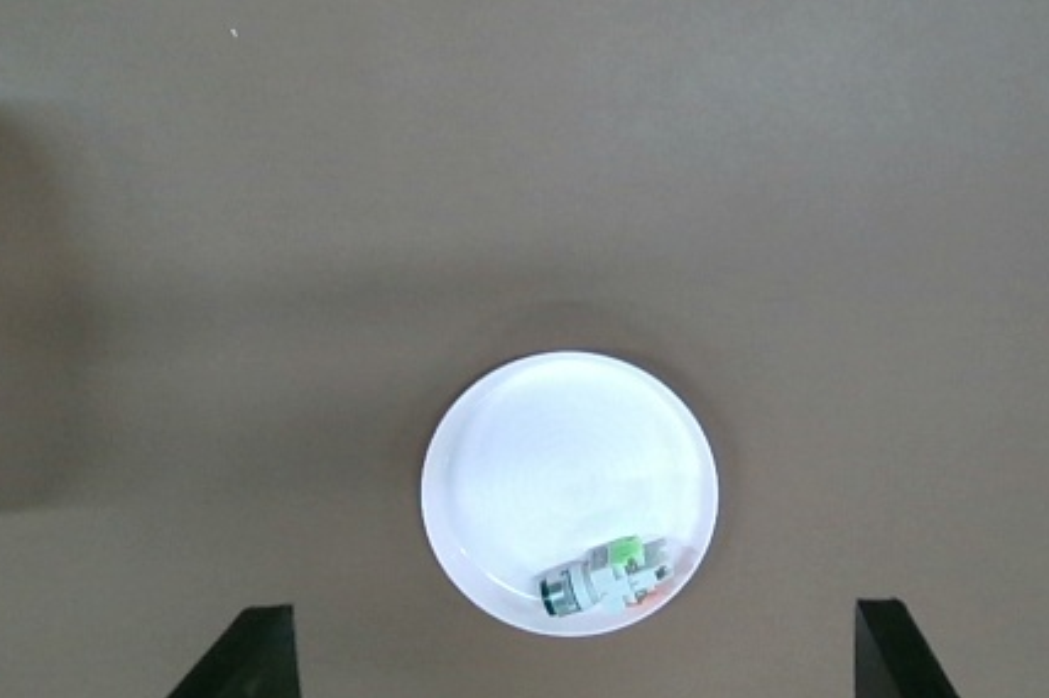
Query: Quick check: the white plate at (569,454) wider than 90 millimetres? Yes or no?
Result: yes
